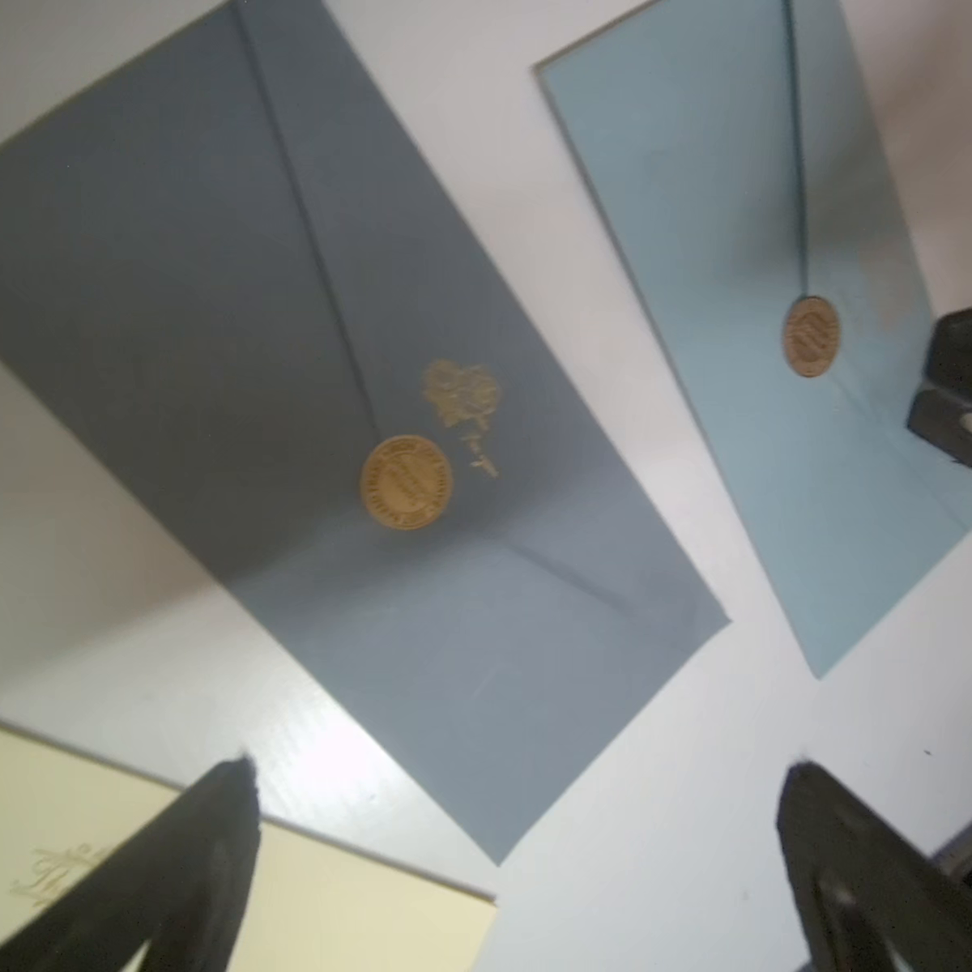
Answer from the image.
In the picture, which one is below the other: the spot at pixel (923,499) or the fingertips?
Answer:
the fingertips
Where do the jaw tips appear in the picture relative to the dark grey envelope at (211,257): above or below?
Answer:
below
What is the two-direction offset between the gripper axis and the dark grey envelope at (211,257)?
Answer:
left by 7.7 centimeters, up by 7.4 centimeters
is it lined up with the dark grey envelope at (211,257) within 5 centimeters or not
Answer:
no
